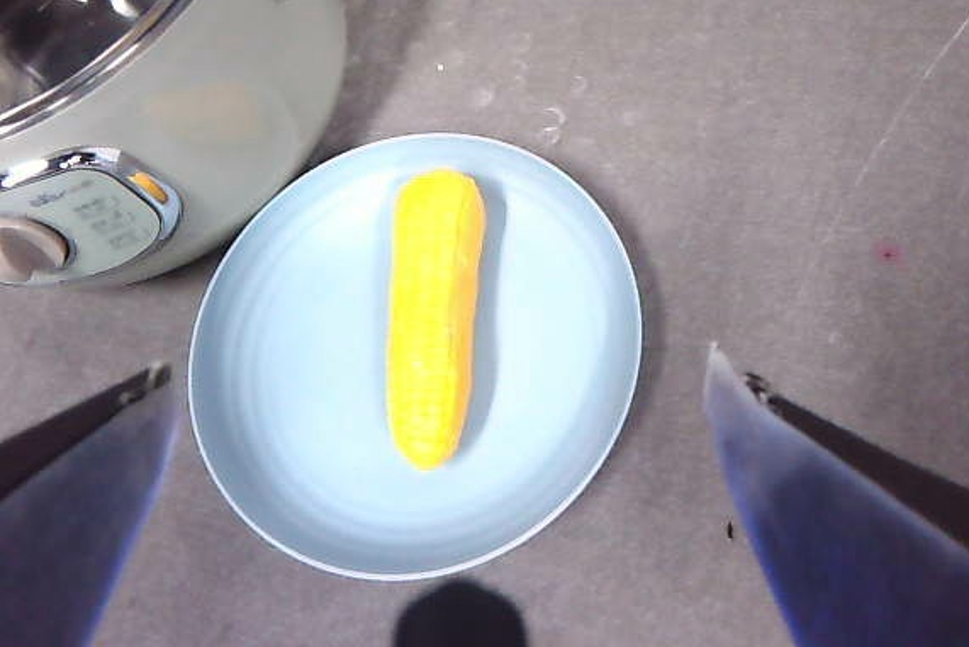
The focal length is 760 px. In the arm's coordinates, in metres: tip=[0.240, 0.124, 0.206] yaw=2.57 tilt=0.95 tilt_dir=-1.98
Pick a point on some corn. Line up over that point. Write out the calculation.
Corn: pixel (435, 316)
Where the gripper would land: (550, 567)
Gap right in the picture ~ -0.037 m
Gap up in the picture ~ 0.088 m
Picture right, in the arm's axes = (cos(yaw), sin(yaw)) = (cos(2.57), sin(2.57)) = (-0.841, 0.541)
Picture up, in the arm's axes = (-sin(yaw), cos(yaw)) = (-0.541, -0.841)
Move = gap right * picture right + gap up * picture up = -0.037 * (-0.841, 0.541) + 0.088 * (-0.541, -0.841) = (-0.016, -0.094) m
Target = tip + move = (0.240, 0.124) + (-0.016, -0.094) = (0.224, 0.030) m
Length of the move = sqrt((-0.016)**2 + (-0.094)**2) = 0.095 m
Lined up before moving (within 0.02 m)? 0.095 >= 0.02, so no
